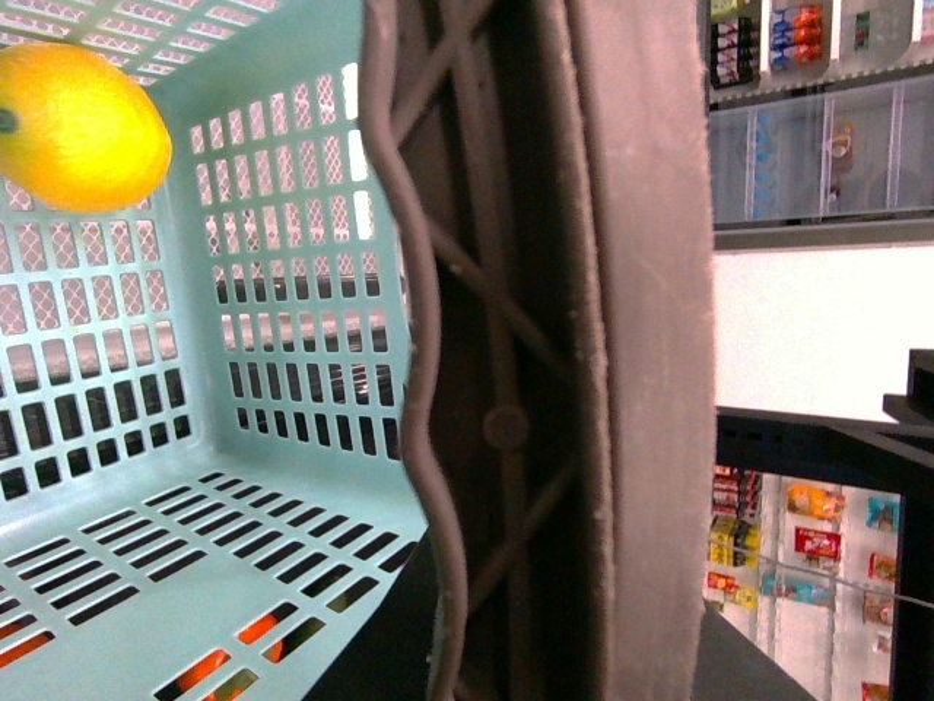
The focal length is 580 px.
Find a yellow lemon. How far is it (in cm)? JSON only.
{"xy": [80, 123], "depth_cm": 22.6}
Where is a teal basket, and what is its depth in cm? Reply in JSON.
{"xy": [279, 484], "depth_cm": 31.2}
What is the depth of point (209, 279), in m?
0.320
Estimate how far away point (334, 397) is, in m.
0.300
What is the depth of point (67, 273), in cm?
27.9
